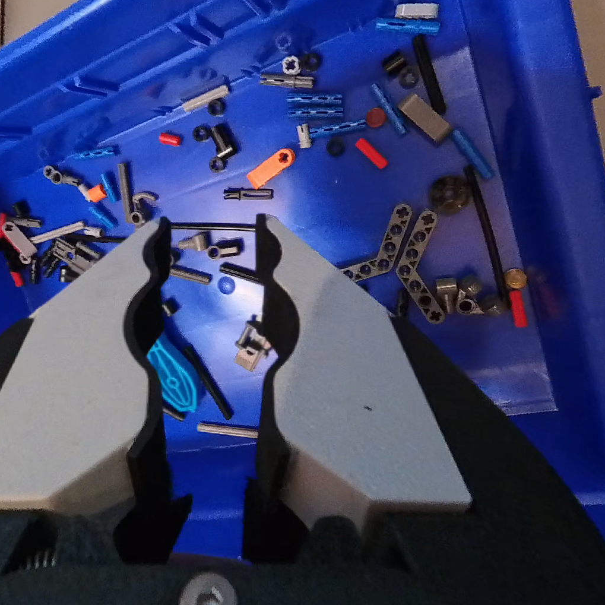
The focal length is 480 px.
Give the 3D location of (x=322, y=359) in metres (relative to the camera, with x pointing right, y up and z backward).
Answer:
(0.003, -0.010, -0.087)

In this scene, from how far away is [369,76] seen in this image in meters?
0.204

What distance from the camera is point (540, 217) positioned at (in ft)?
0.596

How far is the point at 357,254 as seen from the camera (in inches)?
9.05

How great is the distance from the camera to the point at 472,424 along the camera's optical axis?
8.0 centimetres

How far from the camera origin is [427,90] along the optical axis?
20.0 centimetres

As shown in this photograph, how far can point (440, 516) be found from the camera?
2.67 inches

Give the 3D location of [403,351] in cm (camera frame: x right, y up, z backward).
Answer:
(1.7, -0.8, -9.2)

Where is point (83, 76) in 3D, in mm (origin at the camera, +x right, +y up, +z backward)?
(-75, 78, -149)

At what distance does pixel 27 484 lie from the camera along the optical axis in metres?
0.060

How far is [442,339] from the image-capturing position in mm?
237

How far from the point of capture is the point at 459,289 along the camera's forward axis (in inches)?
8.68
